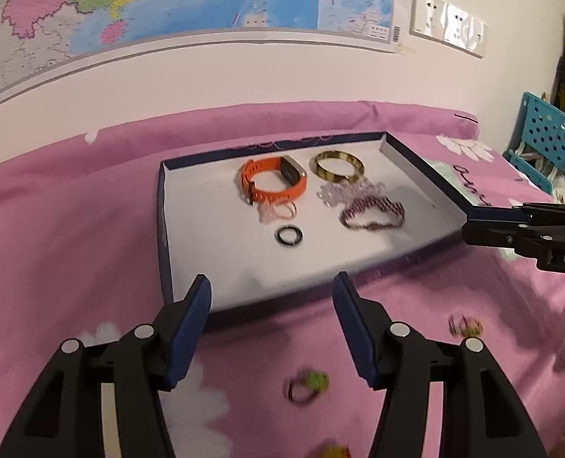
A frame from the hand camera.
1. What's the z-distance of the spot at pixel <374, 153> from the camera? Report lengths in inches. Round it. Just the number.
14
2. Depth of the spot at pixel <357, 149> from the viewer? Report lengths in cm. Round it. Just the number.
34
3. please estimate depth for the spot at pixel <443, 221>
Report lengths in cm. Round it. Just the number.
26
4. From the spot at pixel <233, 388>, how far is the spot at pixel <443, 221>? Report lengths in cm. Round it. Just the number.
26
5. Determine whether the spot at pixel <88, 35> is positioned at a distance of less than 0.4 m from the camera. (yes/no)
Yes.
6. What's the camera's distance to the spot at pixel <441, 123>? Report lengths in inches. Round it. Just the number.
18
